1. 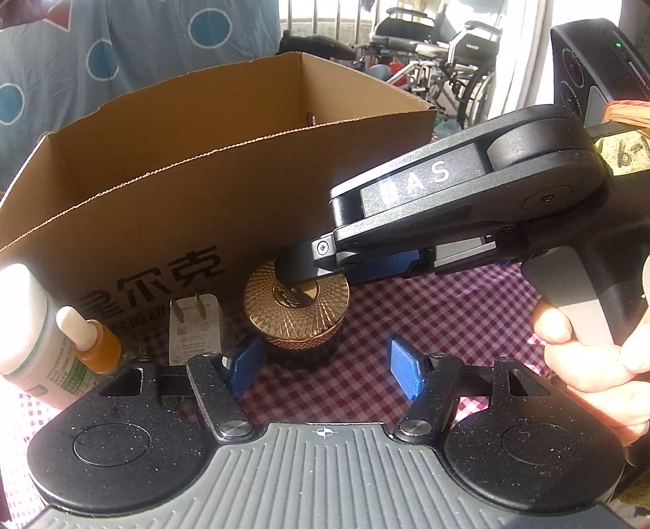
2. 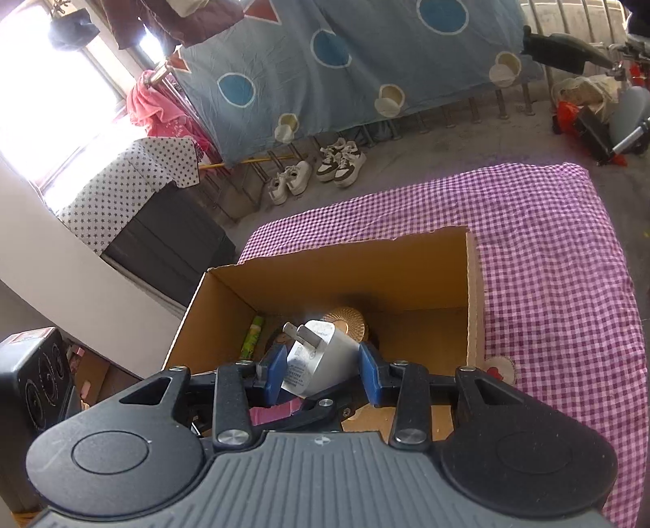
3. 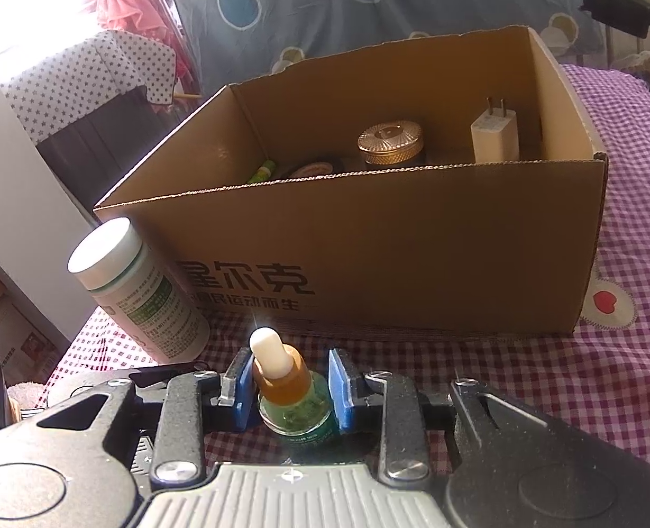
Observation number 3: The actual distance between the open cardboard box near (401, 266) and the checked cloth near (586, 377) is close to 11.2 centimetres.
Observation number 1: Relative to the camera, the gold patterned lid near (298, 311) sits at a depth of 14.5 centimetres.
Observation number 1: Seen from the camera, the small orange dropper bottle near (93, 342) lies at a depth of 9.2 centimetres.
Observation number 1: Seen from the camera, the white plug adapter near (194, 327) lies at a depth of 13.3 centimetres.
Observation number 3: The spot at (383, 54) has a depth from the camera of 29.5 centimetres.
